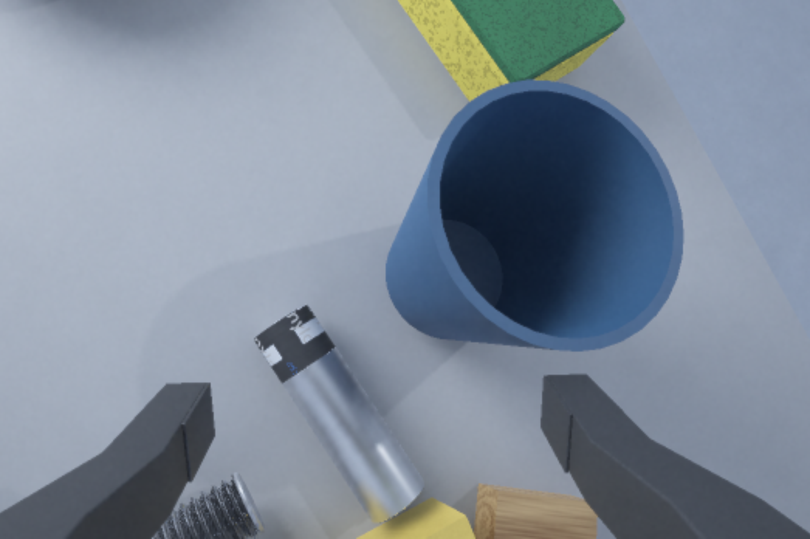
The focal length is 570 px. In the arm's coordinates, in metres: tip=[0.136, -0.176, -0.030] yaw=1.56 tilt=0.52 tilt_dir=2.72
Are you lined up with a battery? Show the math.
Battery: at (341, 414)
Where the gripper would land: (344, 402)
Gap right in the image ≈ -0.001 m
Gap up in the image ≈ -0.004 m
Image right, in the arm's axes = (cos(yaw), sin(yaw)) = (cos(1.56), sin(1.56)) = (0.011, 1.000)
Image up, in the arm's axes = (-sin(yaw), cos(yaw)) = (-1.000, 0.011)
Move = gap right × image right + gap up × image up = -0.001 × (0.011, 1.000) + (-0.004) × (-1.000, 0.011) = (0.004, -0.001) m
New position = tip + move = (0.136, -0.176) + (0.004, -0.001) = (0.140, -0.177) m
Length of the move = √(0.004² + (-0.001)²) = 0.004 m
Lined up (within 0.02 m)? 0.004 < 0.02, so yes
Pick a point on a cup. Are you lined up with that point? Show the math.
Cup: at (538, 225)
Where the gripper would land: (344, 402)
Gap right in the image ≈ 0.065 m
Gap up in the image ≈ 0.058 m
Image right, in the arm's axes = (cos(yaw), sin(yaw)) = (cos(1.56), sin(1.56)) = (0.011, 1.000)
Image up, in the arm's axes = (-sin(yaw), cos(yaw)) = (-1.000, 0.011)
Move = gap right × image right + gap up × image up = 0.065 × (0.011, 1.000) + 0.058 × (-1.000, 0.011) = (-0.057, 0.066) m
New position = tip + move = (0.136, -0.176) + (-0.057, 0.066) = (0.079, -0.110) m
Length of the move = √((-0.057)² + 0.066²) = 0.087 m
Lined up (within 0.02 m)? 0.087 ≥ 0.02, so no
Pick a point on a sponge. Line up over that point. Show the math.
Sponge: at (510, 27)
Where the gripper would land: (344, 402)
Gap right in the image ≈ 0.061 m
Gap up in the image ≈ 0.133 m
Image right, in the arm's axes = (cos(yaw), sin(yaw)) = (cos(1.56), sin(1.56)) = (0.011, 1.000)
Image up, in the arm's axes = (-sin(yaw), cos(yaw)) = (-1.000, 0.011)
Move = gap right × image right + gap up × image up = 0.061 × (0.011, 1.000) + 0.133 × (-1.000, 0.011) = (-0.132, 0.062) m
New position = tip + move = (0.136, -0.176) + (-0.132, 0.062) = (0.004, -0.114) m
Length of the move = √((-0.132)² + 0.062²) = 0.146 m
Already lined up (within 0.02 m)? 0.146 ≥ 0.02, so no
